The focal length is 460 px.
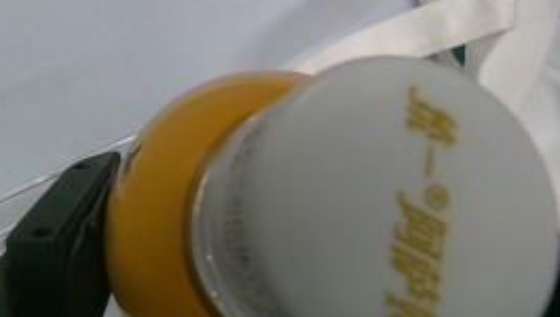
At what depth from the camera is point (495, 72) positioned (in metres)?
0.247

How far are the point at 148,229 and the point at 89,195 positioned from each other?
0.016 meters

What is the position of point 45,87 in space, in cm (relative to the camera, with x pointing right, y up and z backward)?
(-12.2, 3.7, -22.4)

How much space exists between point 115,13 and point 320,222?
0.763 ft

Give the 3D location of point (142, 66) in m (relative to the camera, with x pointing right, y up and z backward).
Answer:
(-0.075, 0.050, -0.243)

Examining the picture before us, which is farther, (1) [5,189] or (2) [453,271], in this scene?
(1) [5,189]

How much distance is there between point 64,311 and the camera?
0.067 metres

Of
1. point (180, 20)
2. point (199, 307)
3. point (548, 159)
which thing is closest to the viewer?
point (199, 307)

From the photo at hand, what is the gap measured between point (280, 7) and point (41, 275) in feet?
0.782

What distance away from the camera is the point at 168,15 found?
251 mm

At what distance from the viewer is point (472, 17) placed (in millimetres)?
226

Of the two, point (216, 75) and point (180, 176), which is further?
point (216, 75)

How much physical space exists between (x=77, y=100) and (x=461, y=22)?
7.63 inches

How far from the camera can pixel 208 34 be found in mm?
258

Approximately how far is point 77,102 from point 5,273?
0.603ft

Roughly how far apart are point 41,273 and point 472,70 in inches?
9.18

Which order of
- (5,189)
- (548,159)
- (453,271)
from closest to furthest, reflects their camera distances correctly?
(453,271) → (5,189) → (548,159)

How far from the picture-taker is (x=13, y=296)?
65 mm

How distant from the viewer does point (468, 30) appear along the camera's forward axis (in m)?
0.227

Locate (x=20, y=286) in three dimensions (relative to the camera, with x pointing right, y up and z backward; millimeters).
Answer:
(-39, -20, -65)

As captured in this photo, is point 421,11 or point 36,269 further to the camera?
point 421,11

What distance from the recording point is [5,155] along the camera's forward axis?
8.43 inches

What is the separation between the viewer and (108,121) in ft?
0.767
